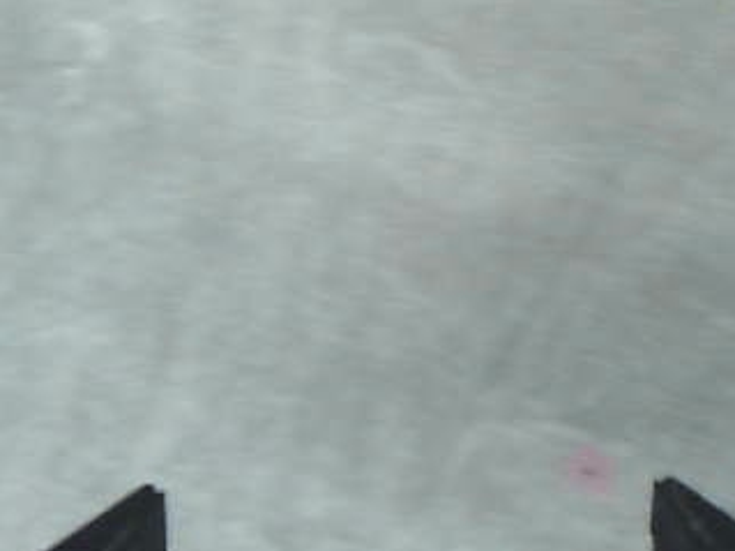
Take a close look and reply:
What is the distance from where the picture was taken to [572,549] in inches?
8.93

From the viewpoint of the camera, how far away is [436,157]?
248 mm

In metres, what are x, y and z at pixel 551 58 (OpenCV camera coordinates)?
(0.045, -0.052, 0.250)

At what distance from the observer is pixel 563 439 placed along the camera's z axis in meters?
0.232

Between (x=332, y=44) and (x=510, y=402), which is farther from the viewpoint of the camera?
(x=332, y=44)

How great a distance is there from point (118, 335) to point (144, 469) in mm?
32

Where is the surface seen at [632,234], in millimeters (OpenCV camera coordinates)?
(61, -10, 239)

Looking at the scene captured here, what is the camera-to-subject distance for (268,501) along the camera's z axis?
0.236 meters

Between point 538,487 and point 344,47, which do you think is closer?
point 538,487

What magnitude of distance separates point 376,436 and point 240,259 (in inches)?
2.08

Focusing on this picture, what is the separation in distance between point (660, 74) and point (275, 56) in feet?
0.306

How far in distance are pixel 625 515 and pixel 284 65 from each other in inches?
5.22

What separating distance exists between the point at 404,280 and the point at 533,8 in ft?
0.244

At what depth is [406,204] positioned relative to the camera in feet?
0.808

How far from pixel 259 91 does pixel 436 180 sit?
0.049 meters

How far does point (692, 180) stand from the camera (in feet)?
0.788

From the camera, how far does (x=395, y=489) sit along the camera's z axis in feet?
0.765

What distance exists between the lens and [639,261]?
23.8 centimetres

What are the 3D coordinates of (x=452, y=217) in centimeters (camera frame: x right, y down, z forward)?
(2.0, -1.4, 24.4)

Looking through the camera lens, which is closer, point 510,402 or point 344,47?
point 510,402

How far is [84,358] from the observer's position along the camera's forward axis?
24.7cm
